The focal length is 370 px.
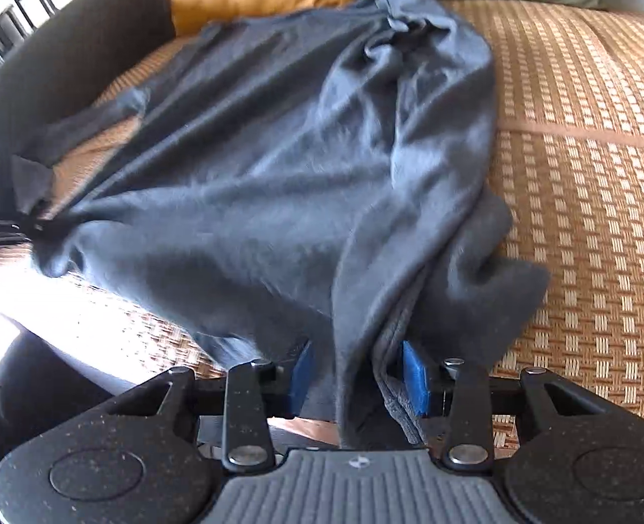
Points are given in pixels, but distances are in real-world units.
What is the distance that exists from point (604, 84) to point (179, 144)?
460 mm

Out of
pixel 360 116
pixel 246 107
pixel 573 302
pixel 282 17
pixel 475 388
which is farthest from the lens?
pixel 282 17

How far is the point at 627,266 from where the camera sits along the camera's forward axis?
198mm

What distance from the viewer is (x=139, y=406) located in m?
0.075

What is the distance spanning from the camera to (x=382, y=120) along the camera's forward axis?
0.283 m

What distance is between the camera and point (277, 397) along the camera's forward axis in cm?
8.7

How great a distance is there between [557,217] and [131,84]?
734mm

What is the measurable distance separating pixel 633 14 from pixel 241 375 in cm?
78.0

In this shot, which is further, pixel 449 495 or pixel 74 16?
pixel 74 16

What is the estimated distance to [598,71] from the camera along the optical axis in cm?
30.1

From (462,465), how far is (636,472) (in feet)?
0.103

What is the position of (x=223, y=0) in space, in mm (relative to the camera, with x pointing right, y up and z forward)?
(-187, 460, 539)

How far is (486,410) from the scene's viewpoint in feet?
0.221

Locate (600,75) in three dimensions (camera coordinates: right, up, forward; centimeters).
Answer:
(30.6, 20.9, 29.7)

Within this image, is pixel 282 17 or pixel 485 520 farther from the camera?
pixel 282 17

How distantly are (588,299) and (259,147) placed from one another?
29.5 cm

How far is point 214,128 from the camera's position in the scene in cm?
35.9

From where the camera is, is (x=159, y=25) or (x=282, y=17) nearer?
(x=282, y=17)

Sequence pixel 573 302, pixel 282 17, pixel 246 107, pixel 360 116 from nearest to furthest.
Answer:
pixel 573 302 < pixel 360 116 < pixel 246 107 < pixel 282 17

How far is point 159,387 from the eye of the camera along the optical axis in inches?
3.20

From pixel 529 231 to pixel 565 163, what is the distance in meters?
0.084

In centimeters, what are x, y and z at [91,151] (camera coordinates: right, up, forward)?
(-34.9, 16.1, 47.3)

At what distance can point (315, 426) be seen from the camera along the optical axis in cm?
16.6
